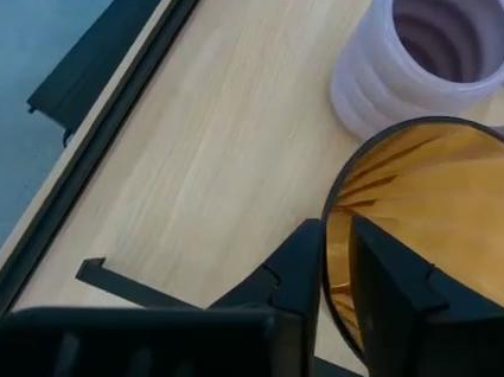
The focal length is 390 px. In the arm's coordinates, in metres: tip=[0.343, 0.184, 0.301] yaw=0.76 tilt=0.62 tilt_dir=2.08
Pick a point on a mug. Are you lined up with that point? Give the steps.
Mug: at (428, 55)
Going straight down, the gripper lands at: (276, 252)
Offset right in the picture ≈ 0.095 m
Offset up in the picture ≈ 0.129 m
Picture right, in the arm's axes = (cos(yaw), sin(yaw)) = (cos(0.76), sin(0.76)) = (0.725, 0.689)
Picture up, in the arm's axes = (-sin(yaw), cos(yaw)) = (-0.689, 0.725)
Move = offset right × picture right + offset up × picture up = 0.095 × (0.725, 0.689) + 0.129 × (-0.689, 0.725) = (-0.020, 0.159) m
Goal = tip + move = (0.343, 0.184) + (-0.020, 0.159) = (0.323, 0.343) m
Distance to move = √((-0.020)² + 0.159²) = 0.160 m
Lined up (within 0.02 m)? 0.160 ≥ 0.02, so no
